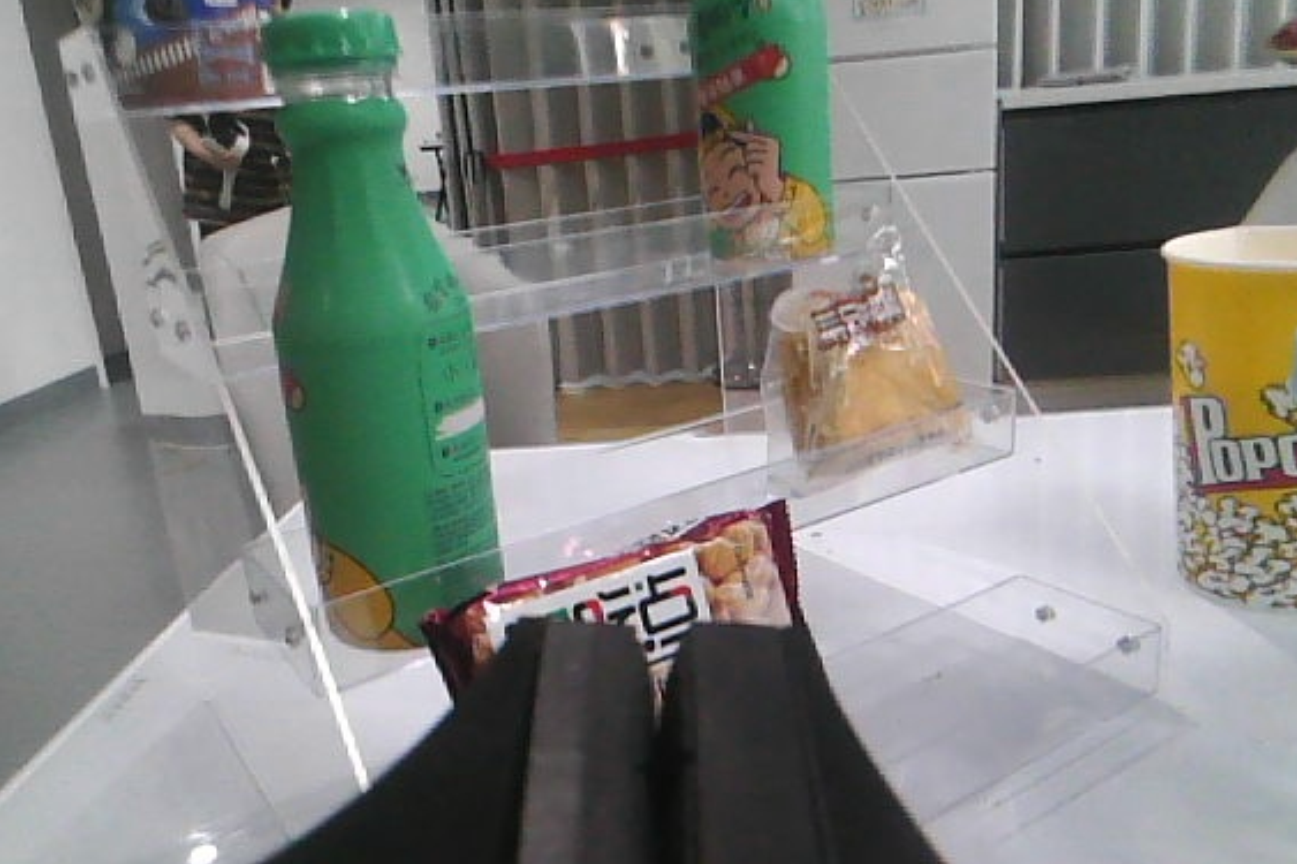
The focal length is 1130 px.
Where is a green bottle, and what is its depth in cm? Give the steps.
Pixel: (372, 323)
Edges: (275, 342), (468, 312)
Size in pixels = √((468 - 275)² + (342 - 312)²) = 195 px
Actual size ≈ 6.4 cm
Distance = focal length × actual size / size in pixels = 1130 × 6.4 / 195 = 37.1 cm
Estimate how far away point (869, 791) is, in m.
0.088
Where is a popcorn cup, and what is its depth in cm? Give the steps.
Pixel: (1263, 464)
Edges: (1279, 226), (1279, 607)
Size in pixels = 607 - 226 = 381 px
Actual size ≈ 19.9 cm
Distance = focal length × actual size / size in pixels = 1130 × 19.9 / 381 = 59.0 cm
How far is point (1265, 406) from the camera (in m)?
0.545
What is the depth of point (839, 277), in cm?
53.1
